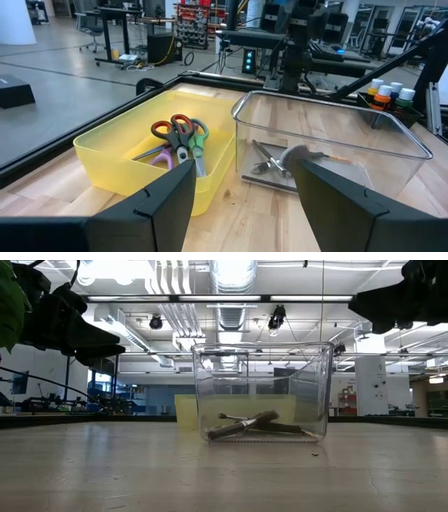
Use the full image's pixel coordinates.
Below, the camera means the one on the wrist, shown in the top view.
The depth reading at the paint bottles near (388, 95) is 55 centimeters.
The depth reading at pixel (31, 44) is 477 centimeters.
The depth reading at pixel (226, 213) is 29 centimeters.
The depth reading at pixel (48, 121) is 225 centimeters.
